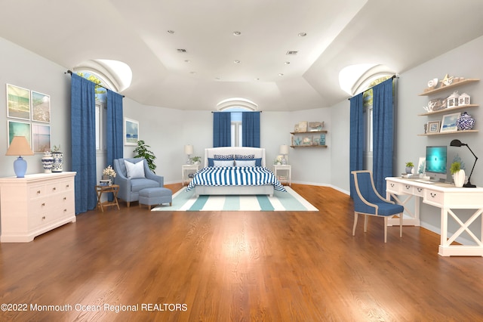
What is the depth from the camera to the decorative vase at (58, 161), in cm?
403.9
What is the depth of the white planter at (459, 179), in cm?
291.2
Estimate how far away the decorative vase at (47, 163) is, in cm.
389.8
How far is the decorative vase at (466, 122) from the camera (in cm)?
313.1
